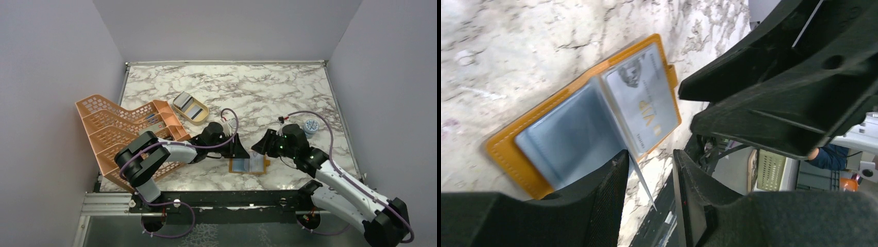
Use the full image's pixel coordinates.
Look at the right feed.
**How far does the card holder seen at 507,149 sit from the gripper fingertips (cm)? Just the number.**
8.2

